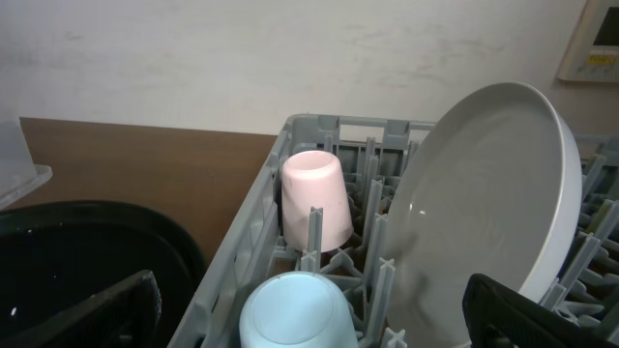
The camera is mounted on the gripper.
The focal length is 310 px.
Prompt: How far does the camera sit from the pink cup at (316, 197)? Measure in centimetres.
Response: 29.2 cm

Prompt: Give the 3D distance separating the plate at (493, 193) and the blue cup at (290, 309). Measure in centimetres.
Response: 14.9 cm

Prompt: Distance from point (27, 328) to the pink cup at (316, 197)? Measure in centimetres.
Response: 26.5 cm

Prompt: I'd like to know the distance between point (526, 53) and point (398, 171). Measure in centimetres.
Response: 30.3 cm

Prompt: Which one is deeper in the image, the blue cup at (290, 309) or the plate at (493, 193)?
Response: the plate

